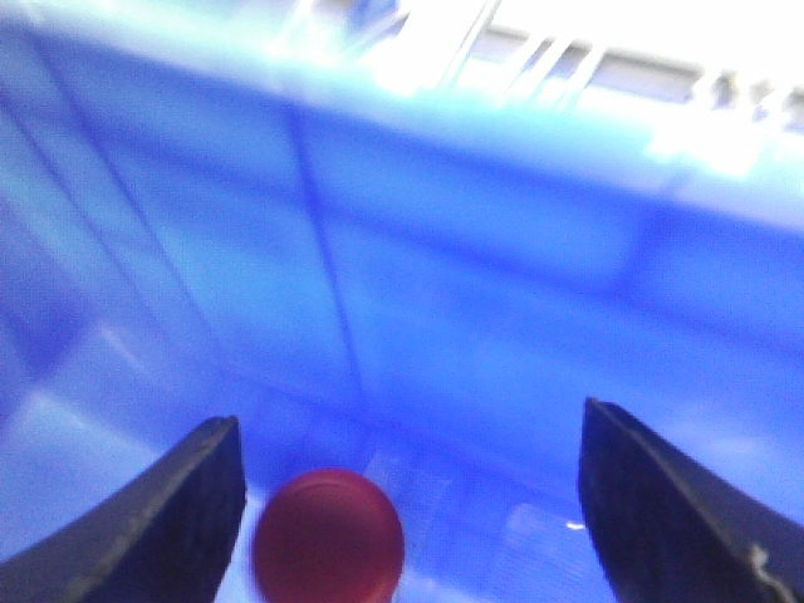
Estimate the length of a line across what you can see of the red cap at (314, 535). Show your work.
True span ≈ 3.8 cm
Endpoints: (254, 535), (403, 535)
Span in the image = 403 - 254 = 149 px
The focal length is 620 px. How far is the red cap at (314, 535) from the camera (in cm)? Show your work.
Distance = focal length * true span / span in the image = 620 * 3.8 / 149 = 15.8 cm
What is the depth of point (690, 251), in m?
0.116
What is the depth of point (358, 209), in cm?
14.4
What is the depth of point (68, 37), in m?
0.139
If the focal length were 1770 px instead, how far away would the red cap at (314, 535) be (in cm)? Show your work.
Distance = focal length * true span / span in the image = 1770 * 3.8 / 149 = 45.1 cm
